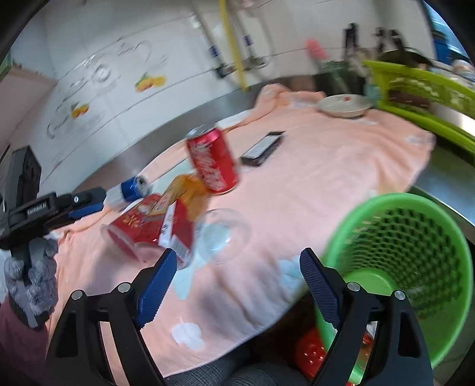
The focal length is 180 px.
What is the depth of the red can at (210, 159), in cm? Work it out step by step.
Physical size ≈ 6.1 cm
Edges: (195, 167), (229, 151)
Size in pixels = √((229 − 195)² + (167 − 151)²) = 38 px
Depth = focal length × physical size / size in pixels = 180 × 6.1 / 38 = 28.9 cm
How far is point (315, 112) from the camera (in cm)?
47.7
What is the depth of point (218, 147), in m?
0.27
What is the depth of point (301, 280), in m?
0.19
